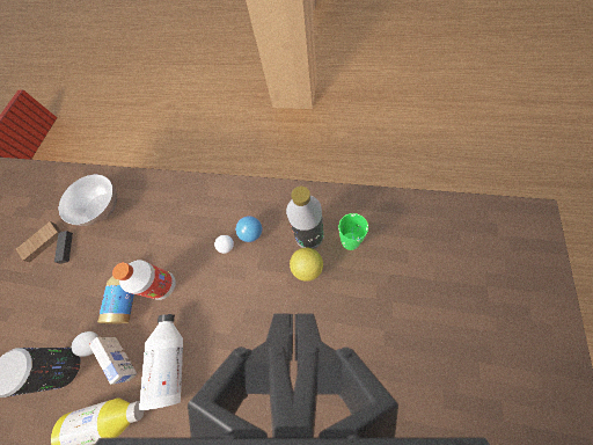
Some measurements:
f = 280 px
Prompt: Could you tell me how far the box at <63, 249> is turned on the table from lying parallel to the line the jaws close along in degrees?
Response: Approx. 78 deg.

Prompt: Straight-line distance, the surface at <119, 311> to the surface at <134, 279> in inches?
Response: Approx. 4 inches.

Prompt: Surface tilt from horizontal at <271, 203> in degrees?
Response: Approx. 0 deg.

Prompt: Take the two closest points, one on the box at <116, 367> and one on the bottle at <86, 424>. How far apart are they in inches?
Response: Approx. 1 inch.

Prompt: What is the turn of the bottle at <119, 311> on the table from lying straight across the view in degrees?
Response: Approx. 88 deg.

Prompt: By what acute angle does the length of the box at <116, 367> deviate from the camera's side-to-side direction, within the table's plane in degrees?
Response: Approx. 46 deg.

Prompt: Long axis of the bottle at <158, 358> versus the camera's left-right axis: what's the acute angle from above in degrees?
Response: Approx. 83 deg.

